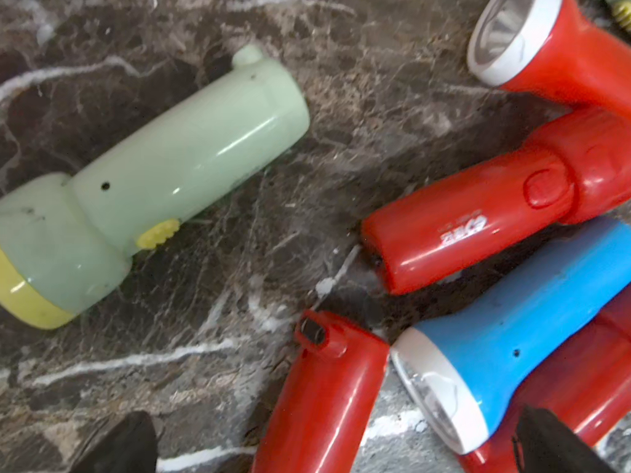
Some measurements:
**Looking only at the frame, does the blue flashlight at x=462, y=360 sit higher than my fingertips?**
Yes

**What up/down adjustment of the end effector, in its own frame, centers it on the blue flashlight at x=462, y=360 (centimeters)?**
Down 3.2 cm

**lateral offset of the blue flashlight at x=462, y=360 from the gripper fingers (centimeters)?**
Right 4.8 cm

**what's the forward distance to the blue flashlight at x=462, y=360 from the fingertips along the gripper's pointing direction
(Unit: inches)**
Around 2.0 in

